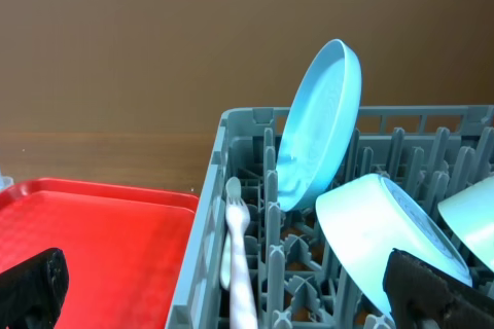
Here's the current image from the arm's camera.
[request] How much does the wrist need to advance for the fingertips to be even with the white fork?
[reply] 20.3 cm forward.
